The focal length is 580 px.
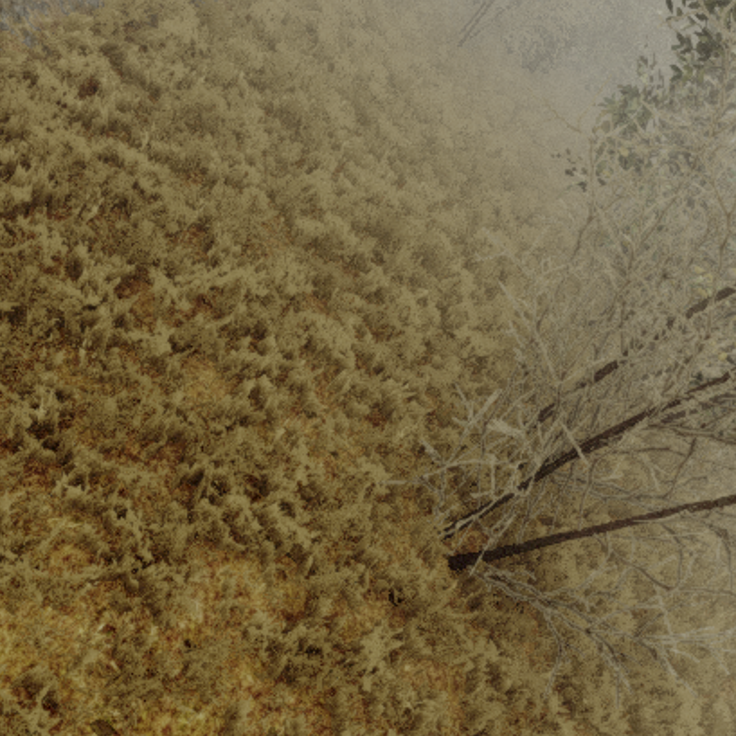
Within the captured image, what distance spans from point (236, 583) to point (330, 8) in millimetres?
12258

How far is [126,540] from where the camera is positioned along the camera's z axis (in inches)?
190

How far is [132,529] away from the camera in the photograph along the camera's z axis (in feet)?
15.2

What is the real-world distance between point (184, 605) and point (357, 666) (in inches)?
58.0

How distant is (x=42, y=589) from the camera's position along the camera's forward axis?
4202mm

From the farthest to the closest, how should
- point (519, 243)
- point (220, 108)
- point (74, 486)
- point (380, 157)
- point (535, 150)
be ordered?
1. point (535, 150)
2. point (519, 243)
3. point (380, 157)
4. point (220, 108)
5. point (74, 486)

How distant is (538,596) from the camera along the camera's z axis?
5.37 m

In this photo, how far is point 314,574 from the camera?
548cm

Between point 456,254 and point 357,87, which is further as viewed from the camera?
point 357,87

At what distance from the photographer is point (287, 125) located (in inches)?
376

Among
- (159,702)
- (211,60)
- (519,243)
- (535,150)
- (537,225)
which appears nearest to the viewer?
(159,702)

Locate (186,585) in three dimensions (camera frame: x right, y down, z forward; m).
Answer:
(-1.29, 1.57, 4.53)

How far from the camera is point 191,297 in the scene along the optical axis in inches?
252

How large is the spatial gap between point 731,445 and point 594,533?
1778 millimetres

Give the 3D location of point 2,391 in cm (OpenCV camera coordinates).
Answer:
(-269, 15, 467)

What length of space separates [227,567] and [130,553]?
0.76 m

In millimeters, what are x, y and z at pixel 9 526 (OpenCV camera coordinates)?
(-2360, 1033, 4246)

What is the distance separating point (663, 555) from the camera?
8233 millimetres

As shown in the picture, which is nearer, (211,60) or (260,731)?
(260,731)

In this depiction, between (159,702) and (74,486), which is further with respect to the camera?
(74,486)

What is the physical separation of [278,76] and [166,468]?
24.1 feet

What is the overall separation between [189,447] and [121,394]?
727 mm

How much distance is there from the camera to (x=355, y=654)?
17.7 ft
